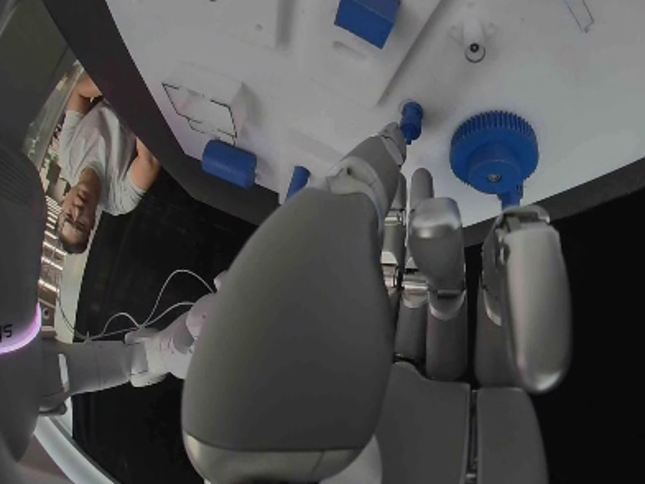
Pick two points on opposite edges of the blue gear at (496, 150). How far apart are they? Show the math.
Real size ~ 4.5 cm
Endpoints: (474, 189), (516, 116)
Apparent size = sqrt((516 - 474)**2 + (189 - 116)**2) = 84 px
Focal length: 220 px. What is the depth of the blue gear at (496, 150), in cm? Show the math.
Depth = focal length * real size / apparent size = 220 * 4.5 / 84 = 11.8 cm
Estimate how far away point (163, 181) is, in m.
1.11
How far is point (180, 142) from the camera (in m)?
0.25
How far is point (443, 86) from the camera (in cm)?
10.3
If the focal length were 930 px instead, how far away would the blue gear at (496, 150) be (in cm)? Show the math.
Depth = focal length * real size / apparent size = 930 * 4.5 / 84 = 49.8 cm
